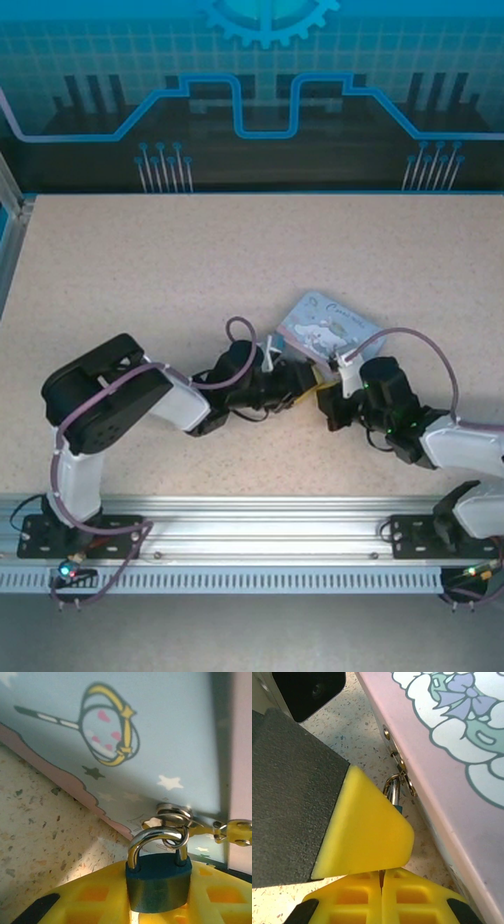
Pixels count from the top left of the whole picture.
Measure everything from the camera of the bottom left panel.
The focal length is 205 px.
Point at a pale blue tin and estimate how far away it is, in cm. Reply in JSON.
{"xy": [161, 740], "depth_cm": 4.2}
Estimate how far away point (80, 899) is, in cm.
6.4
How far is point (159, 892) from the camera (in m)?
0.072
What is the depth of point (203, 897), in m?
0.062
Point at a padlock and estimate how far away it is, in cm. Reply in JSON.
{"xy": [157, 884], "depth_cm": 7.1}
